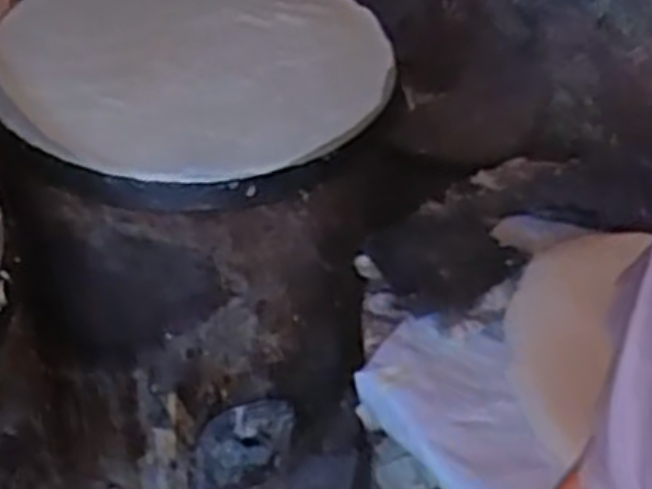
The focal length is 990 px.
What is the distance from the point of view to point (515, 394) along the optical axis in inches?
35.44

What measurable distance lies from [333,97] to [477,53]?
3.902 ft

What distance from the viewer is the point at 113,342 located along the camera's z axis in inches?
35.27

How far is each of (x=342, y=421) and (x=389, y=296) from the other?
0.309 meters

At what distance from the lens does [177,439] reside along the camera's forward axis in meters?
1.024

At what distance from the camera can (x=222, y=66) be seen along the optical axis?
0.874 metres

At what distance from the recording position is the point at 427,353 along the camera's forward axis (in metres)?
0.931

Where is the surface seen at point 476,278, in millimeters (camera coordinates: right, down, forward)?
(141, 32, 979)

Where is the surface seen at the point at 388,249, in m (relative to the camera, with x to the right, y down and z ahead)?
(0.060, 0.005, 1.019)

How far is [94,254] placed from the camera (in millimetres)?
841

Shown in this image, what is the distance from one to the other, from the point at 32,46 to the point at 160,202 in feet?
0.712

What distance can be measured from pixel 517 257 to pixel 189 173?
373mm

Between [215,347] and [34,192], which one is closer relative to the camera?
[34,192]

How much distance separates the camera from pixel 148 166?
77.4 centimetres

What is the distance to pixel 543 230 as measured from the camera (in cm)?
107.6

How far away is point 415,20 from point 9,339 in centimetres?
180.5

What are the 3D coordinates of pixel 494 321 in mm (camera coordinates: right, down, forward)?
(153, 70, 953)

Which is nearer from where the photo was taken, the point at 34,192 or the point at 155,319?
the point at 34,192

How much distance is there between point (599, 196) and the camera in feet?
3.572

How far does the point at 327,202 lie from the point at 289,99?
0.323 ft

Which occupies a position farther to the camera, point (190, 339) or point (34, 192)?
point (190, 339)
